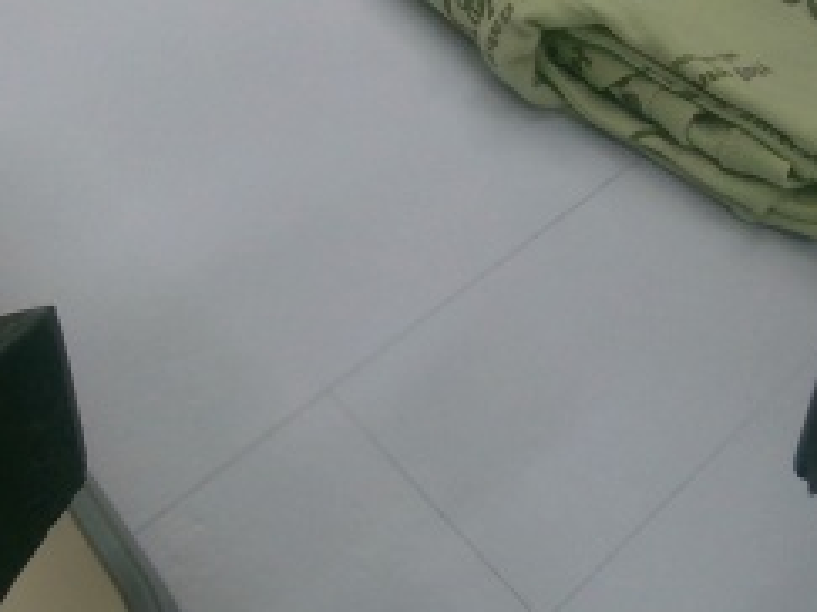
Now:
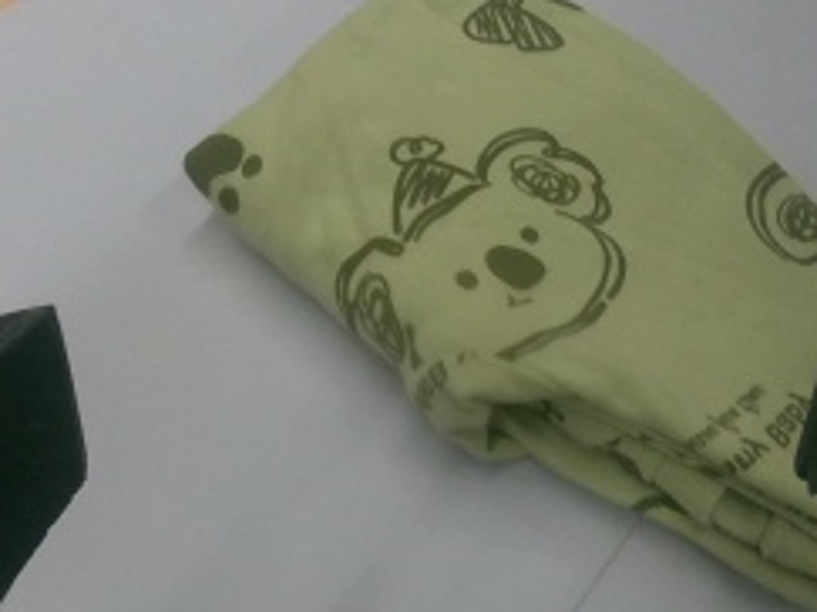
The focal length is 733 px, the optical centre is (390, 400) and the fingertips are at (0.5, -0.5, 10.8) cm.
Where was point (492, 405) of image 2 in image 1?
[542, 30]
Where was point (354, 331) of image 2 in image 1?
[448, 10]
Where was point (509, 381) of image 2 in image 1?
[556, 8]
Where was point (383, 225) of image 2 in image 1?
out of view
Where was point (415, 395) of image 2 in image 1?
[486, 40]
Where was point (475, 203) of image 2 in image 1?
out of view
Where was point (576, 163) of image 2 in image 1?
out of view
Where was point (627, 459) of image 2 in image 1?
[632, 95]
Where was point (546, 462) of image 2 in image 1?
[573, 105]
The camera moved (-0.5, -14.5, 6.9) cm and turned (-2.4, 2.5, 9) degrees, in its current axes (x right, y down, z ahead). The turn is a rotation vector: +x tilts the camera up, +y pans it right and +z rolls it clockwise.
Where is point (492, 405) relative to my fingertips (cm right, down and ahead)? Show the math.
Match in image 1: (542, 30)
Lens distortion: small
Corrected for the turn = (542, 30) rotated by (2.4, -2.5, -9) degrees = (449, -24)
Disparity in y = -24 − 405 = -429 px
Pixels from centre = -24 − 400 = -424 px
Depth = (focal length × move down − pixels from centre × move ahead) / disparity = (733 × (-14.5) − (-424) × 6.9) / (-429) = (-10628.5 − (-2925.6)) / (-429) = -7702.9 / (-429) = 18.0 cm
Right of the camera = (x − centre x) × depth / focal length = (492 − 390) × 18.0 / 733 = 2.5 cm
Down from the camera = (y − centre y) × depth / focal length = (405 − 400) × 18.0 / 733 = 0.1 cm
Offset = (right, down, depth) − fingertips = (2.5, 0.1, 18.0) − (0.5, -0.5, 10.8) = (2.0, 0.6, 7.2) cm
Would closing now pinch that exact spot? no
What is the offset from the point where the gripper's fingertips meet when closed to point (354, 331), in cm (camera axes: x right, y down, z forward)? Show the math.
Match in image 1: (448, 10)
Lens distortion: small
Corrected for the turn = (448, 10) rotated by (2.4, -2.5, -9) degrees = (352, -32)
Disparity in y = -32 − 331 = -363 px
Pixels from centre = -32 − 400 = -432 px
Depth = (focal length × move down − pixels from centre × move ahead) / disparity = (733 × (-14.5) − (-432) × 6.9) / (-363) = (-10628.5 − (-2980.8)) / (-363) = -7647.7 / (-363) = 21.1 cm
Right of the camera = (x − centre x) × depth / focal length = (354 − 390) × 21.1 / 733 = -1.0 cm
Down from the camera = (y − centre y) × depth / focal length = (331 − 400) × 21.1 / 733 = -2.0 cm
Offset = (right, down, depth) − fingertips = (-1.0, -2.0, 21.1) − (0.5, -0.5, 10.8) = (-1.5, -1.5, 10.3) cm
Would closing now pinch that exact spot? no
